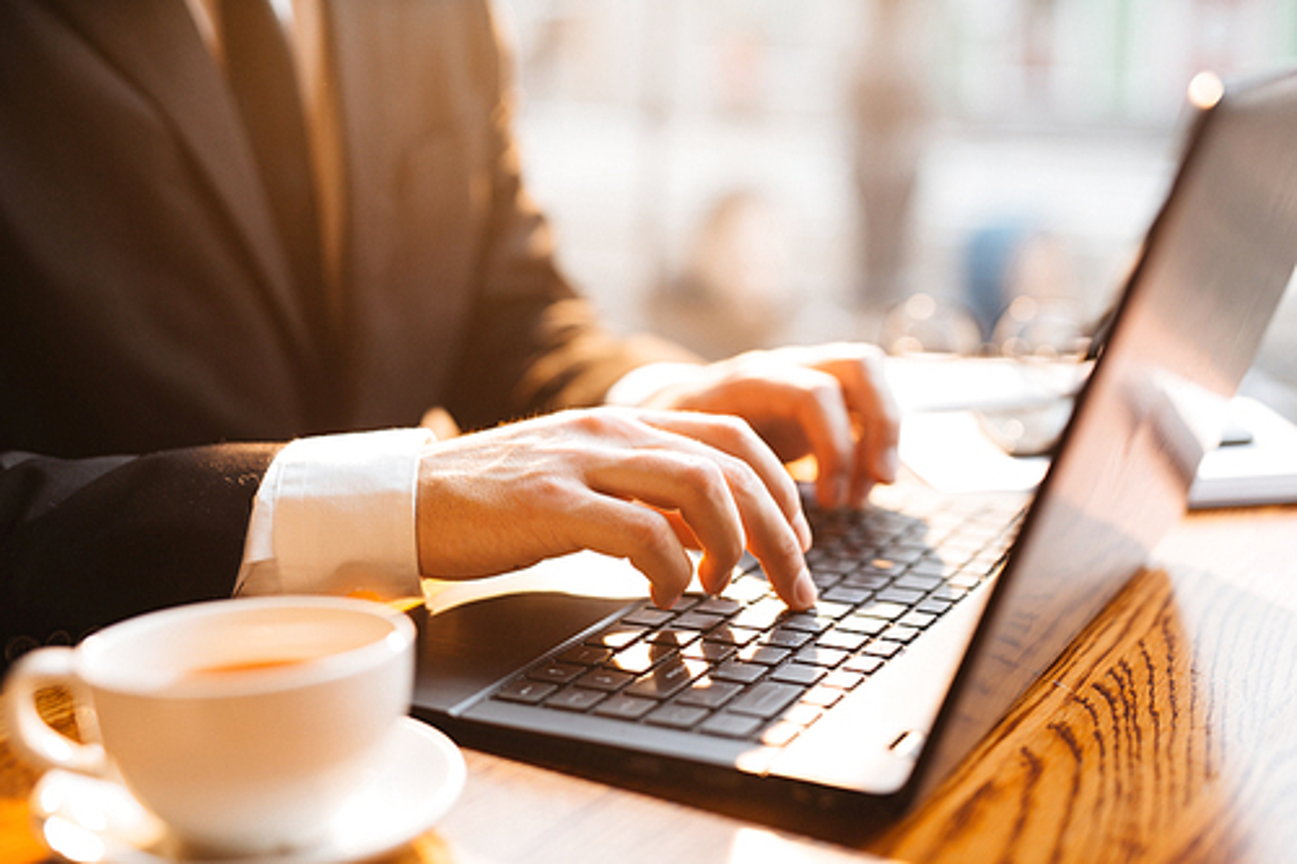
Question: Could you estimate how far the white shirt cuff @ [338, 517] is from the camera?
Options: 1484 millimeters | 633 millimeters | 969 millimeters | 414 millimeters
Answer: 633 millimeters

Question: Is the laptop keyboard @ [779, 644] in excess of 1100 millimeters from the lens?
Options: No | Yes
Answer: No

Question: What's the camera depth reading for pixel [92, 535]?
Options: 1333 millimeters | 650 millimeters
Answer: 650 millimeters

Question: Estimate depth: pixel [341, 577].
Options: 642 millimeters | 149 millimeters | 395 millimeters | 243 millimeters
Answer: 642 millimeters

